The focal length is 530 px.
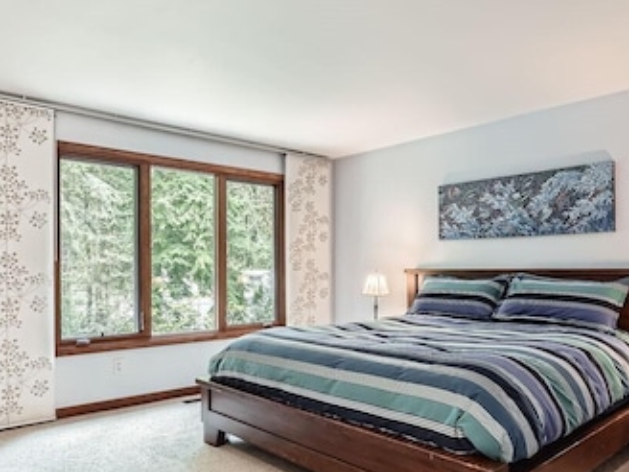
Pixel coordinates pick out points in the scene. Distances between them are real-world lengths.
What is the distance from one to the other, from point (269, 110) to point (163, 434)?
2.36 meters

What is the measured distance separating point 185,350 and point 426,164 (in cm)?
266

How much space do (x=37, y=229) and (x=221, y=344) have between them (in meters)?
1.76

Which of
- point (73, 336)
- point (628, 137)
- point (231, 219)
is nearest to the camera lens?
point (628, 137)

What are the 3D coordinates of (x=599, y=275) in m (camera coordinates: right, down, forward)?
(1.93, 0.27, 3.48)

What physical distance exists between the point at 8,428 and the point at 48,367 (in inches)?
18.1

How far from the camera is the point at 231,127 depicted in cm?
451

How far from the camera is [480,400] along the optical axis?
74.4 inches

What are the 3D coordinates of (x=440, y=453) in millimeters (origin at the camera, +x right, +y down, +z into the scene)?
(478, 828, 1928)

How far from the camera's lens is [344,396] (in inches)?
92.8

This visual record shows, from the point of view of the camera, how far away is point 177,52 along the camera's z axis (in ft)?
9.96

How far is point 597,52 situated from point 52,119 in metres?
3.55

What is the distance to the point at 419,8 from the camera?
8.21 ft

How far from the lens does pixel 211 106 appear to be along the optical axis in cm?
395

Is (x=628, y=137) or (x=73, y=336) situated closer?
(x=628, y=137)

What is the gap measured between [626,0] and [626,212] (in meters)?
1.56

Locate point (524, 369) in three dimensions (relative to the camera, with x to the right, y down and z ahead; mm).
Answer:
(875, 557, 2121)

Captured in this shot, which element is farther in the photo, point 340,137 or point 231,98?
point 340,137

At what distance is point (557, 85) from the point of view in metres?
3.43

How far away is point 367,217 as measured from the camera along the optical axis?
5281 millimetres

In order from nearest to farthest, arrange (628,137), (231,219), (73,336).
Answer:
(628,137), (73,336), (231,219)

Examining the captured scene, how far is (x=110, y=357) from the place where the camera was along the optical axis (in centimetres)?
419
